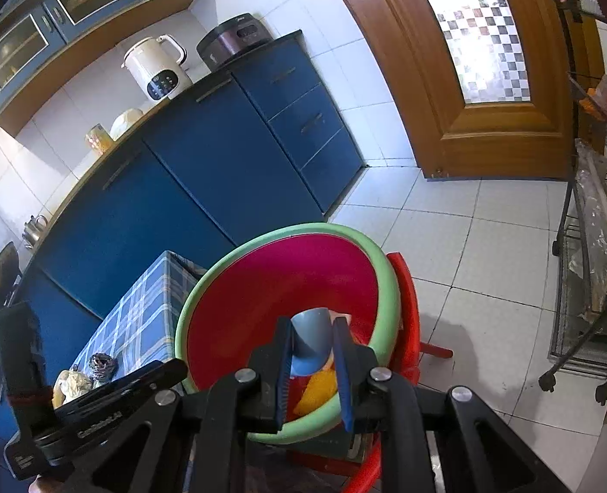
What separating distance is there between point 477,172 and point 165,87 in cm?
118.7

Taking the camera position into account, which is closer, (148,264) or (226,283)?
(226,283)

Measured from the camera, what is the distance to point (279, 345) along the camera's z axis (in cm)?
9.4

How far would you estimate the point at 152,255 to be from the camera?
690 millimetres

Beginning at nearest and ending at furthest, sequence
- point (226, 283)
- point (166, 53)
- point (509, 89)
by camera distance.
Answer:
point (226, 283)
point (509, 89)
point (166, 53)

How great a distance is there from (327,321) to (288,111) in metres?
0.990

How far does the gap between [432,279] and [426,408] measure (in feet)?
2.536

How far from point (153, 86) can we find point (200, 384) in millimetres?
929

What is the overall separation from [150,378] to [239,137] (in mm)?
822

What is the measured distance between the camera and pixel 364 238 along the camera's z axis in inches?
10.00

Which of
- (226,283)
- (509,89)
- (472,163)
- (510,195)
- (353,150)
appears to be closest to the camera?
(226,283)

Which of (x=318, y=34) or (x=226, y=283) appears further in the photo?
(x=318, y=34)

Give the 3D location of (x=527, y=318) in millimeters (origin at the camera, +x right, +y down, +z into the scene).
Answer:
(591, 183, 494)

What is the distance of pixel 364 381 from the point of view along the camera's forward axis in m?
0.072

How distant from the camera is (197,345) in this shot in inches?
11.20

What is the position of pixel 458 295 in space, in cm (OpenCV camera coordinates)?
(44.4, 13.8, 65.9)

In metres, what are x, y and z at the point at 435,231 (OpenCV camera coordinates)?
(0.465, -0.057, 0.851)

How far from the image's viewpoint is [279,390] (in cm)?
7.2

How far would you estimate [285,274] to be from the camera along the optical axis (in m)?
0.371

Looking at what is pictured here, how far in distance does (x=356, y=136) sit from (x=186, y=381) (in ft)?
4.091

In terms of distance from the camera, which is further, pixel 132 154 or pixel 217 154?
pixel 217 154

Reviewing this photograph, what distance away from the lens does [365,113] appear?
42.01 inches

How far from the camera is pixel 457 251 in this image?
0.751m
